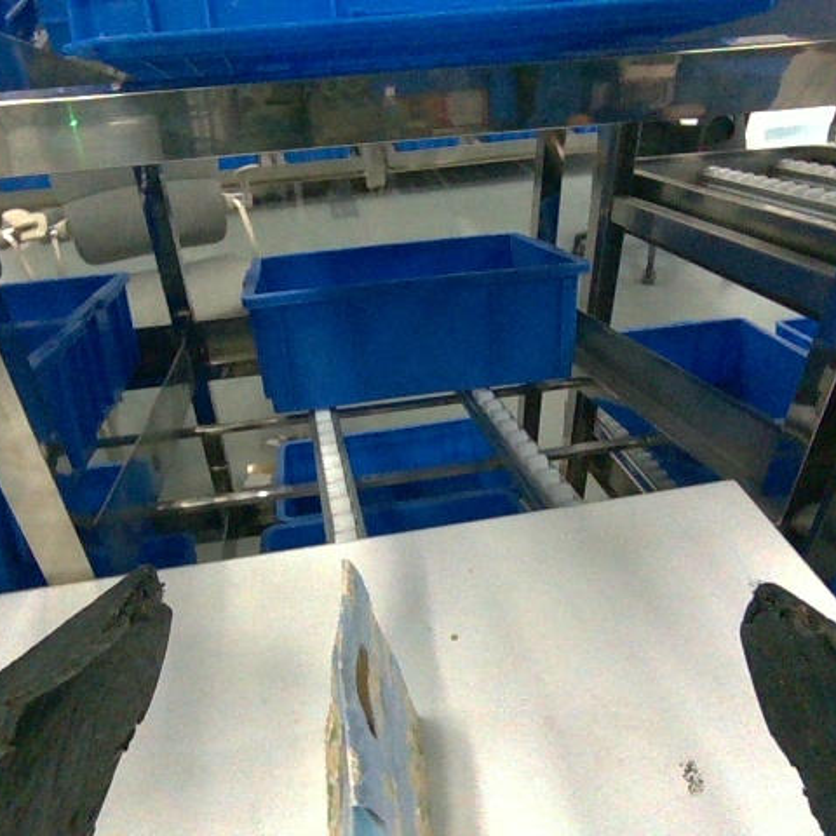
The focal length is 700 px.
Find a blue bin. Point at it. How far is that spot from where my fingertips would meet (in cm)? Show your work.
Where the fingertips would meet: pixel (456, 591), depth: about 10.1 cm
Blue bin: pixel (500, 317), depth: about 97.1 cm
Forward = object depth - fingertip depth = 97.1 - 10.1 = 87.0 cm
Right of the fingertips: about 13.9 cm
Down from the fingertips: about -18.5 cm
Straight-line distance = sqrt(forward^2 + right^2 + down^2) = sqrt(87.0^2 + 13.9^2 + (-18.5)^2) = 90.0 cm
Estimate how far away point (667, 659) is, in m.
0.471
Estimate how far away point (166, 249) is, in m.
1.089
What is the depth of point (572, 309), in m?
0.980
